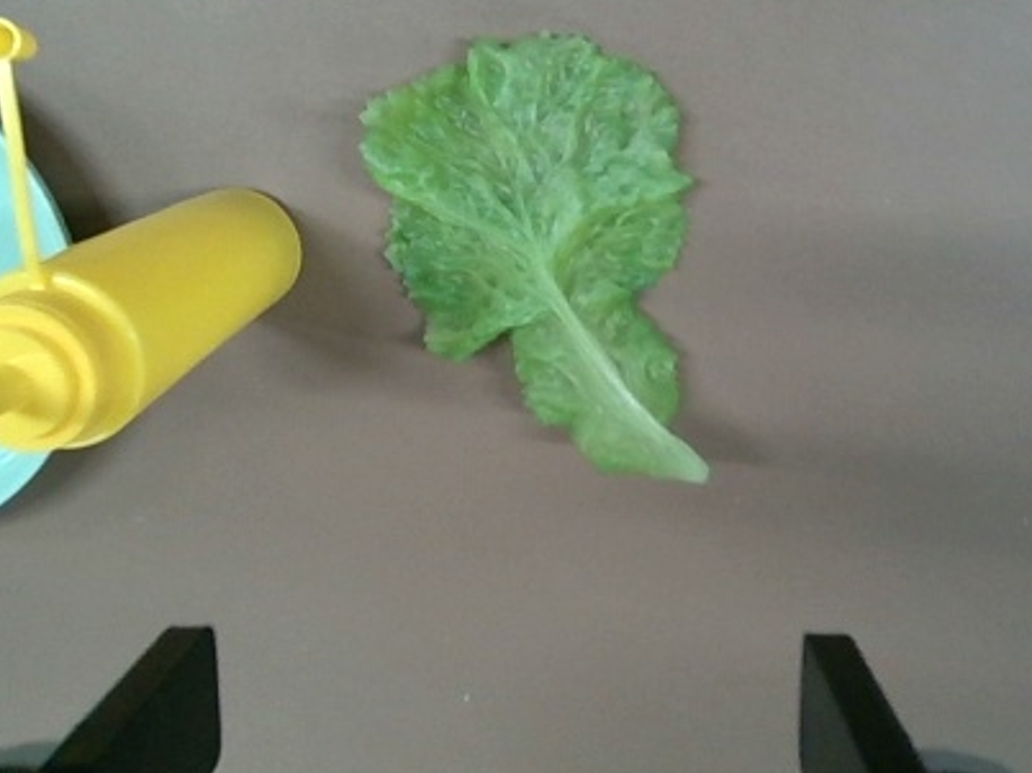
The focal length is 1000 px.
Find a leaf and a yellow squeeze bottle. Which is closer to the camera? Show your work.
Leaf: at (522, 160), depth ≈ 35.3 cm
Yellow squeeze bottle: at (83, 335), depth ≈ 23.6 cm
Depths: 23.6 < 35.3
Answer: yellow squeeze bottle
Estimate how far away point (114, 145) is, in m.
0.369
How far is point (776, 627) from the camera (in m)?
0.412
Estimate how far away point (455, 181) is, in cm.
34.8
